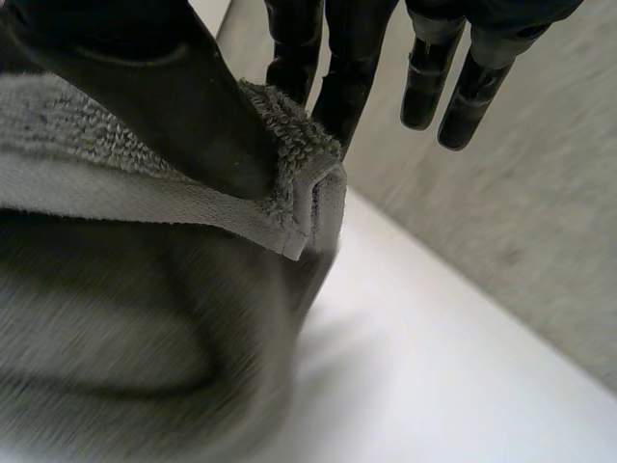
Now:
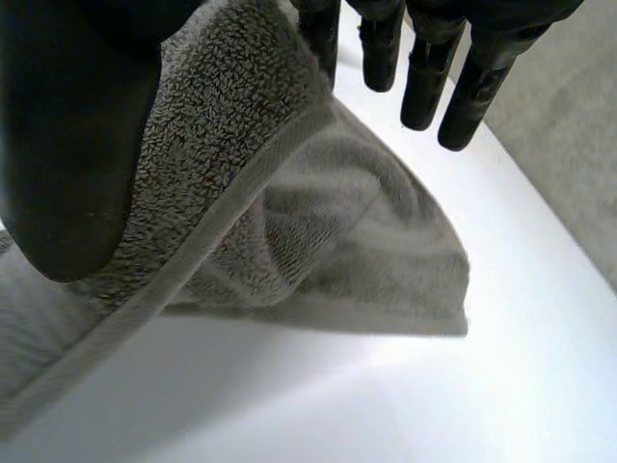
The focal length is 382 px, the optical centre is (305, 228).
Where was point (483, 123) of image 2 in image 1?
[365, 202]
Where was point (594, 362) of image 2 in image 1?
[567, 436]
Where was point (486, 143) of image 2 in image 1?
[374, 221]
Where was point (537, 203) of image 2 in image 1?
[441, 268]
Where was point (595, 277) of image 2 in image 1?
[520, 329]
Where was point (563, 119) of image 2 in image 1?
[435, 183]
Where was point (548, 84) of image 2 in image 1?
[410, 155]
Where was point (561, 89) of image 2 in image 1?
[423, 157]
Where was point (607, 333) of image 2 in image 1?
[559, 391]
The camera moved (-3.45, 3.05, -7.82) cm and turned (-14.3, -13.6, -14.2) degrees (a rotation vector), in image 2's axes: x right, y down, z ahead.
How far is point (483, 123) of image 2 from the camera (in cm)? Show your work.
Same point in image 1: (365, 202)
Lens distortion: small
With the camera's turn undone = (365, 202) rotated by (14.3, 13.6, 14.2) degrees = (486, 127)
Parallax in y = 127 - 123 = 4 px, too small to triangulate
Depth by eye ≈ 69.5 cm
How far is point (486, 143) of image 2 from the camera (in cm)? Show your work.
Same point in image 1: (374, 221)
Lens distortion: small
With the camera's turn undone = (374, 221) rotated by (14.3, 13.6, 14.2) degrees = (489, 151)
Parallax in y = 151 - 143 = 8 px, too small to triangulate
Depth by eye ≈ 65.0 cm
